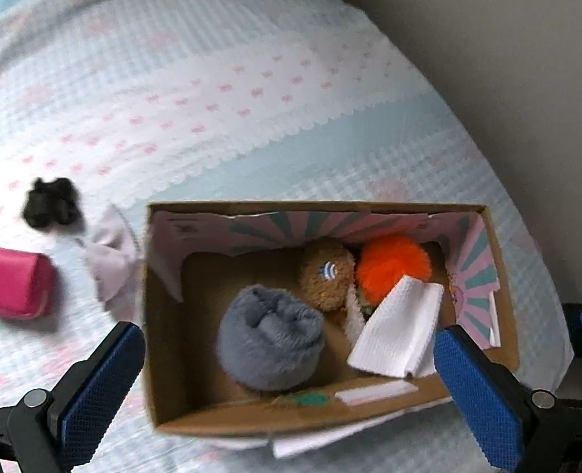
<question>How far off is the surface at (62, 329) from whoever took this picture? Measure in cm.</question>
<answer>29.4 cm</answer>
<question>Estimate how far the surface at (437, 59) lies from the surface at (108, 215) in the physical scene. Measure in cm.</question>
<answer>64.0 cm</answer>
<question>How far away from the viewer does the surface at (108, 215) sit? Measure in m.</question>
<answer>0.340 m</answer>
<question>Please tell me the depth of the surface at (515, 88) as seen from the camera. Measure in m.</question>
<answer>0.462 m</answer>
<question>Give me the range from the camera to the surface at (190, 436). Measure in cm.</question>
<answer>20.6 cm</answer>
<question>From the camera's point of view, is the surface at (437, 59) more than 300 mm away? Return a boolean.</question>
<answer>true</answer>
